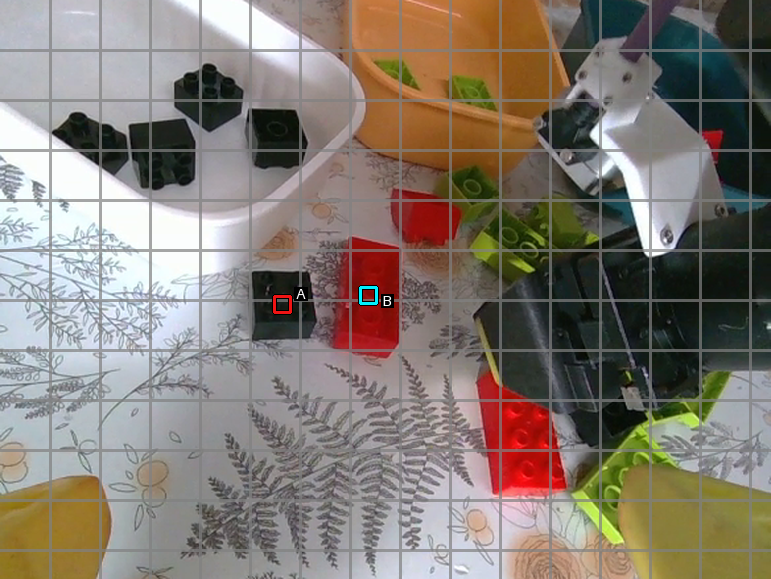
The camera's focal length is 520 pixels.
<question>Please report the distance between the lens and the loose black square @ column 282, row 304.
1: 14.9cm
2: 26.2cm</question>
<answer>2</answer>
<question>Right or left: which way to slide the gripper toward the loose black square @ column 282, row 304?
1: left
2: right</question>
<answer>1</answer>
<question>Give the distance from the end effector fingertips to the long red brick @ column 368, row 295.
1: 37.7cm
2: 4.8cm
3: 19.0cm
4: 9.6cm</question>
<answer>3</answer>
